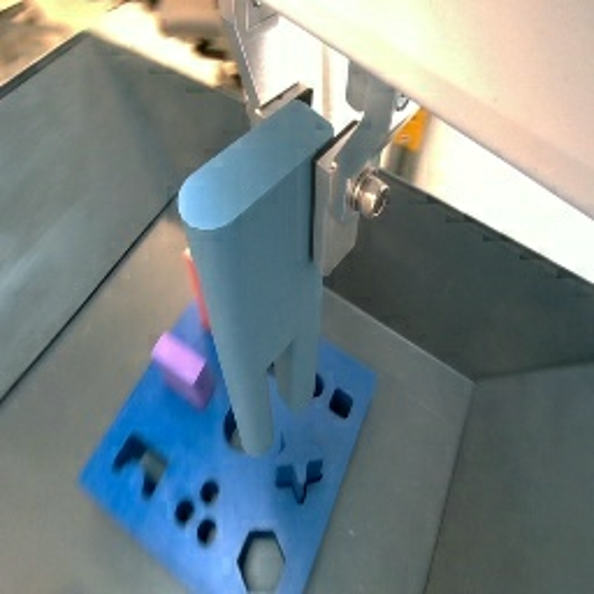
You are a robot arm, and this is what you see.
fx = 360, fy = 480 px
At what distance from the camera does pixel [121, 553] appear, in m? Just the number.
0.371
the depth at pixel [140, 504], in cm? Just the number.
34.5
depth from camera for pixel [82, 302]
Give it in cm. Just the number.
49.5
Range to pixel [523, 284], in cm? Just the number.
37.8
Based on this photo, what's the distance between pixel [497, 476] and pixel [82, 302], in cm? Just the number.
53.2
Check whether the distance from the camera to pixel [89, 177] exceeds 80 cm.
No
